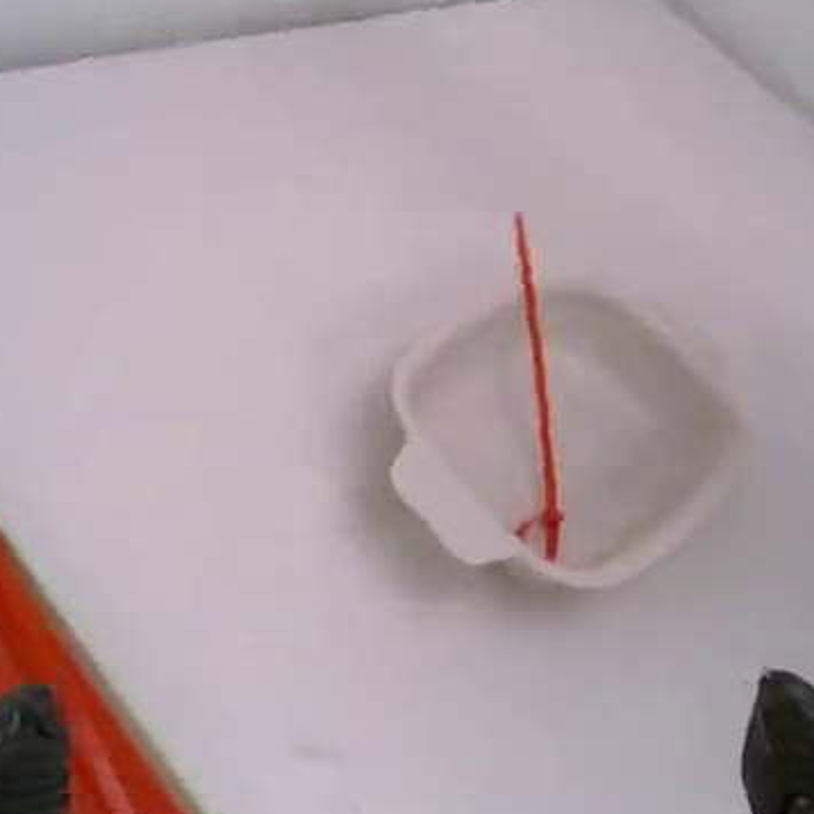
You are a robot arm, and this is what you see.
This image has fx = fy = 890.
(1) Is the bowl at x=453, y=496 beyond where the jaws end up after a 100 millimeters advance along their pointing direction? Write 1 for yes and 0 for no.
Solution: 1
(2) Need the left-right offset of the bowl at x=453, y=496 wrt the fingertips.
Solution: Right by 20 millimeters
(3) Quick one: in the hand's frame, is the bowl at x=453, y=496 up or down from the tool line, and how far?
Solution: Down by 121 millimeters
